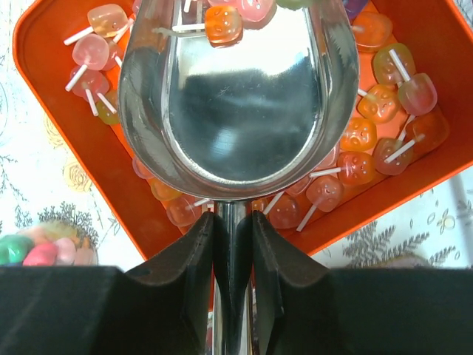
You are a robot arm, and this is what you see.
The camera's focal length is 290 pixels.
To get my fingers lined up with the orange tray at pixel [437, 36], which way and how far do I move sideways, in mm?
right: 99 mm
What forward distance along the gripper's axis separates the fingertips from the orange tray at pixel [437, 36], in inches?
2.5 in
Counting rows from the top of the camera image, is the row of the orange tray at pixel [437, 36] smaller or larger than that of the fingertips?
smaller
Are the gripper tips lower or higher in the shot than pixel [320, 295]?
higher
